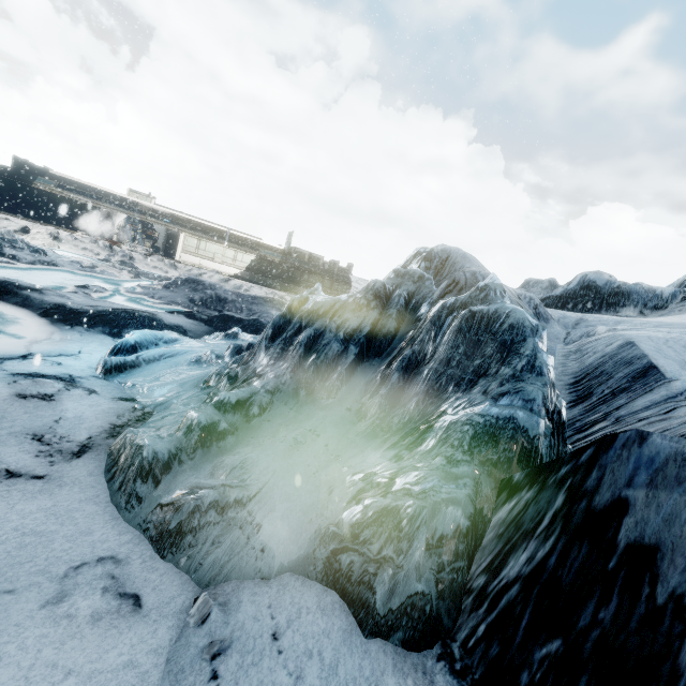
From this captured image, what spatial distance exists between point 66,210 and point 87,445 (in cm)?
3441

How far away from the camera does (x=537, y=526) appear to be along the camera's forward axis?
277 centimetres

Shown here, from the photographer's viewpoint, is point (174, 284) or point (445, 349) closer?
point (445, 349)

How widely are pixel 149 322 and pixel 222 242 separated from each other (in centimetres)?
2561

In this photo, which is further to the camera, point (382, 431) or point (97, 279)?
point (97, 279)

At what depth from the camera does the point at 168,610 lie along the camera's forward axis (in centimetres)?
339

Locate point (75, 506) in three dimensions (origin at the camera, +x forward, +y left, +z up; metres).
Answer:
(4.28, 3.34, -2.04)

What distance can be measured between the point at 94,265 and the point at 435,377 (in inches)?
951

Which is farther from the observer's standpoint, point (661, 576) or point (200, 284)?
point (200, 284)

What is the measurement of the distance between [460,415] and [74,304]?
43.8ft

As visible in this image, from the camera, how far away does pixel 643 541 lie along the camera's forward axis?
228 cm

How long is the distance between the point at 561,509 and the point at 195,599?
3.60 meters

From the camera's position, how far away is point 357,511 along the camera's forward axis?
3529 mm

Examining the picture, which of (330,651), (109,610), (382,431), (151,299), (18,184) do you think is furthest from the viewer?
(18,184)

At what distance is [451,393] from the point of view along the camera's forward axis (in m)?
4.24

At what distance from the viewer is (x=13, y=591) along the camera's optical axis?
3.16 meters

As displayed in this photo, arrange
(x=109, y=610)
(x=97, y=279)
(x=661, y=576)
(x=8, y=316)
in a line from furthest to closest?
(x=97, y=279) → (x=8, y=316) → (x=109, y=610) → (x=661, y=576)

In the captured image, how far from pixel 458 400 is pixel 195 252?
3515cm

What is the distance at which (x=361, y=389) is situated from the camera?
5344 mm

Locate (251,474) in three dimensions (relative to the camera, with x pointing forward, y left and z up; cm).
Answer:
(429, 115, -164)

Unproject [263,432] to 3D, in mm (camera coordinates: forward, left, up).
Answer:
(4953, 1153, -1292)

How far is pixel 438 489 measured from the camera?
3229 millimetres

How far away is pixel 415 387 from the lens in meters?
4.67
